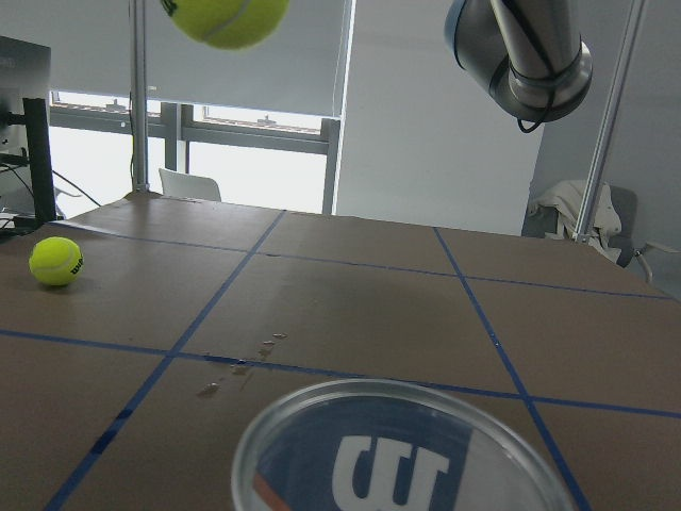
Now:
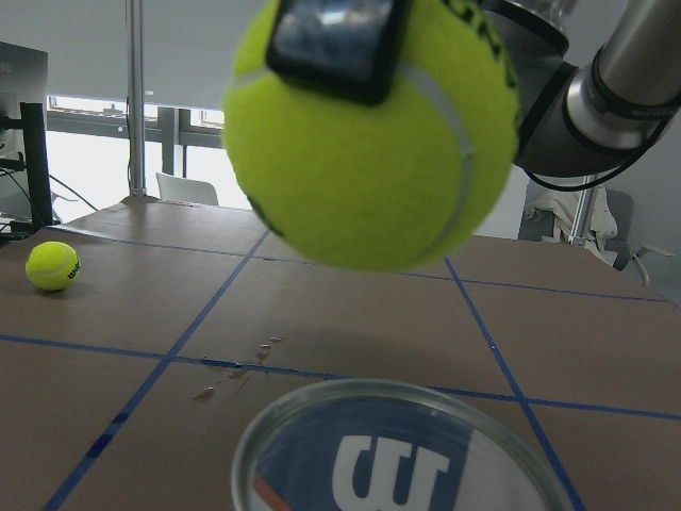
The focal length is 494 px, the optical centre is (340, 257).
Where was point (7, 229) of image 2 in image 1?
[11, 224]
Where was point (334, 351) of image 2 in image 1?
[338, 348]
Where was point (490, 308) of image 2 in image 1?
[493, 305]
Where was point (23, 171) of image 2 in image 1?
[27, 167]
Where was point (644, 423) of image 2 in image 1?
[649, 421]
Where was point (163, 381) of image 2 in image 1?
[166, 377]
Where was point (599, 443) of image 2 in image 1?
[604, 441]
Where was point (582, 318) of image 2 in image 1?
[586, 316]
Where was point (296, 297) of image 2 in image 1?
[299, 293]
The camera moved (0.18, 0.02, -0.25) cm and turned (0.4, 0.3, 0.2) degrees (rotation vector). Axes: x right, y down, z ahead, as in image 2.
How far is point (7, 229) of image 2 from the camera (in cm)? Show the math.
Match in image 1: (11, 224)
Lens distortion: small
Without the rotation = (11, 224) rotated by (-0.4, -0.3, -0.2) degrees = (7, 229)
Shift in x = 7 − 7 = 0 px, too small to triangulate
Depth ≈ 124.4 cm
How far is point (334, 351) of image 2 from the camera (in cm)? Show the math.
Match in image 1: (338, 348)
Lens distortion: small
Without the rotation = (338, 348) rotated by (-0.4, -0.3, -0.2) degrees = (336, 352)
Shift in x = 336 − 334 = 2 px, too small to triangulate
Depth ≈ 61.5 cm
